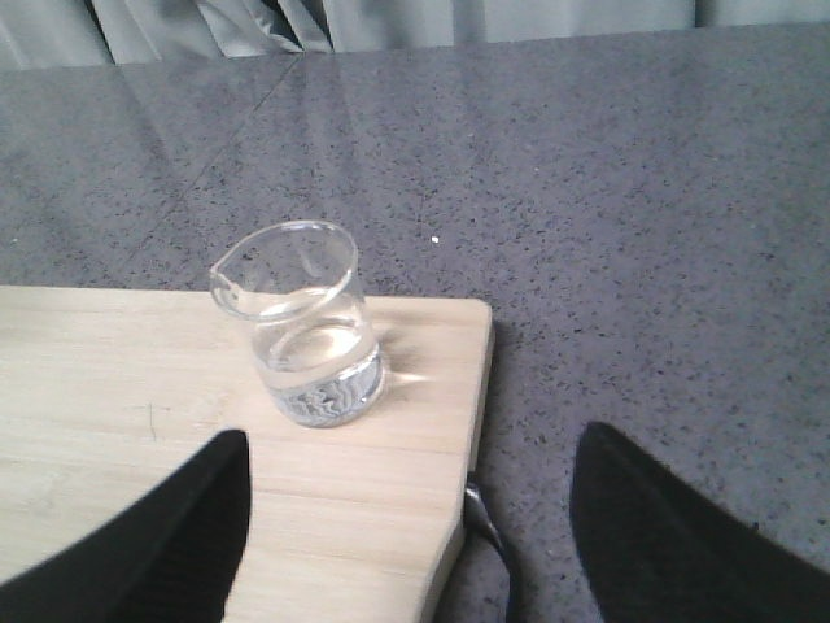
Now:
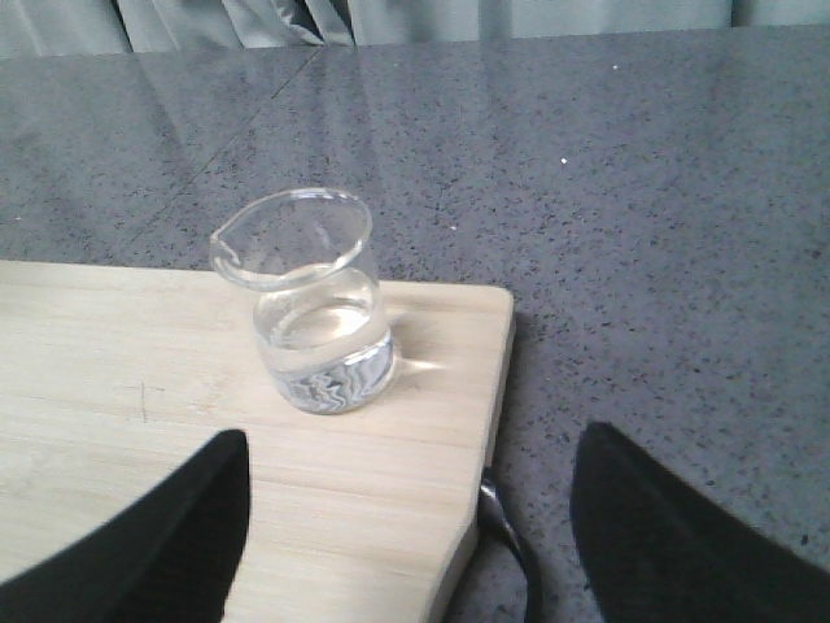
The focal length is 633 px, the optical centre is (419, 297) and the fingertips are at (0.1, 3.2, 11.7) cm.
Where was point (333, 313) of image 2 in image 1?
[325, 333]
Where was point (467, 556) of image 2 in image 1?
[455, 553]
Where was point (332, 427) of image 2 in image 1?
[328, 440]
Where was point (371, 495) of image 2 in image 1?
[365, 501]
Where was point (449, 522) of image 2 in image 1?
[438, 524]
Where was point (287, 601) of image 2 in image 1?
[292, 602]
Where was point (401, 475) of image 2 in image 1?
[392, 482]
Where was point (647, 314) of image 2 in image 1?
[616, 320]
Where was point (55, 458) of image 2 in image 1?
[72, 478]
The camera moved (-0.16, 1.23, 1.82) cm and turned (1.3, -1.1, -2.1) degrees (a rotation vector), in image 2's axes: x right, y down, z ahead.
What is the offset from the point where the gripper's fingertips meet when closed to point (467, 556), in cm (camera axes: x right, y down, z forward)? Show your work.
In image 1: (455, 553)
Lens distortion: small
Without the rotation = (455, 553) rotated by (-1.3, 1.1, 2.1) degrees = (458, 572)
Parallax in y = 572 - 556 = 16 px
Pixels from centre = 572 - 297 = 275 px
Depth = (focal length * move down - pixels from centre * move ahead) / parallax = (633 * 1.23 - 275 * 1.82) / 16 = (778.59 - 500.5) / 16 = 278.09 / 16 = 17.4 cm
Right of the camera = (x - centre x) * depth / focal length = (467 - 419) * 17.4 / 633 = 1.3 cm
Down from the camera = (y - centre y) * depth / focal length = (556 - 297) * 17.4 / 633 = 7.1 cm
From the fingertips = (right, down, depth) - fingertips = (1.3, 7.1, 17.4) - (0.1, 3.2, 11.7) = (1.2, 3.9, 5.7) cm
Between the fingers? no
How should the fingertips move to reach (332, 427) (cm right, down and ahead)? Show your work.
In image 1: (328, 440)
Lens distortion: small
Without the rotation = (328, 440) rotated by (-1.3, 1.1, 2.1) degrees = (334, 452)
Parallax in y = 452 - 427 = 25 px
Pixels from centre = 452 - 297 = 155 px
Depth = (focal length * move down - pixels from centre * move ahead) / parallax = (633 * 1.23 - 155 * 1.82) / 25 = (778.59 - 282.1) / 25 = 496.49 / 25 = 19.9 cm
Right of the camera = (x - centre x) * depth / focal length = (332 - 419) * 19.9 / 633 = -2.7 cm
Down from the camera = (y - centre y) * depth / focal length = (427 - 297) * 19.9 / 633 = 4.1 cm
From the fingertips = (right, down, depth) - fingertips = (-2.7, 4.1, 19.9) - (0.1, 3.2, 11.7) = (-2.8, 0.9, 8.2) cm
Between the fingers? no
